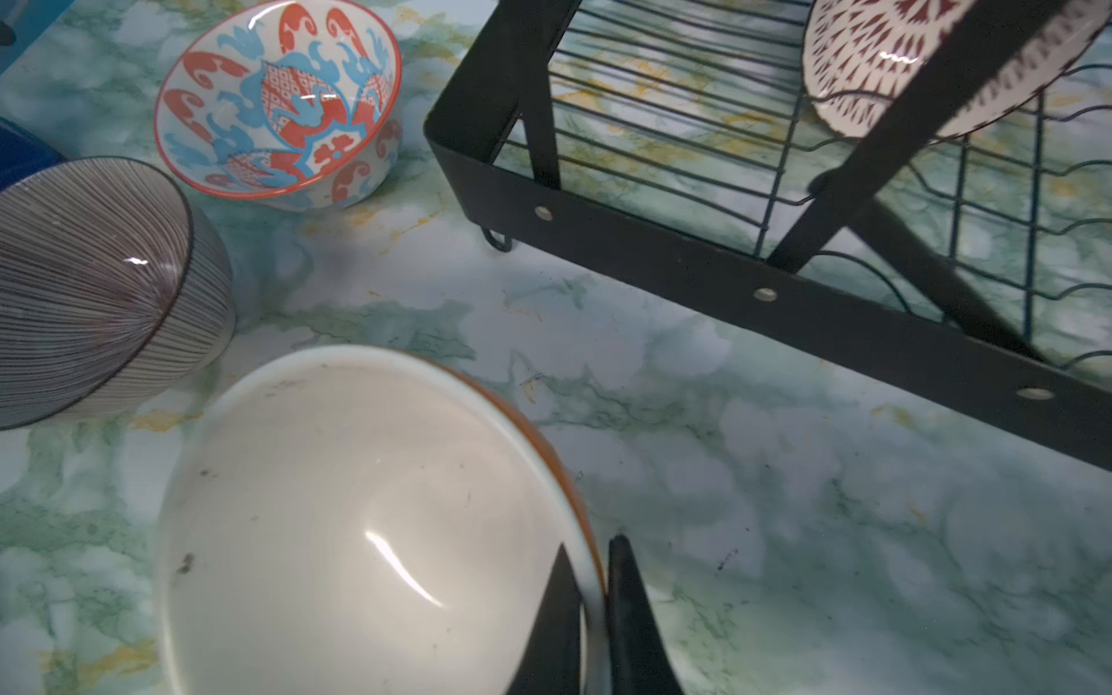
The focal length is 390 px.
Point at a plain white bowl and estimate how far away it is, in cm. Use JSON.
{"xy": [368, 519], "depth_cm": 12.5}
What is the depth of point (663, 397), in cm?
19.9
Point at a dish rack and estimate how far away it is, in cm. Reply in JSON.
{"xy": [631, 141], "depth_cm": 24.9}
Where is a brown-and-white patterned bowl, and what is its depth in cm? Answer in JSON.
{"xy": [117, 312], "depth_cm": 20.5}
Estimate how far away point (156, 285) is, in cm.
21.1
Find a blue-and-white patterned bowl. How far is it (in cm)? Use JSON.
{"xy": [275, 121], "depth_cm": 23.8}
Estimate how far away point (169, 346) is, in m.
0.16
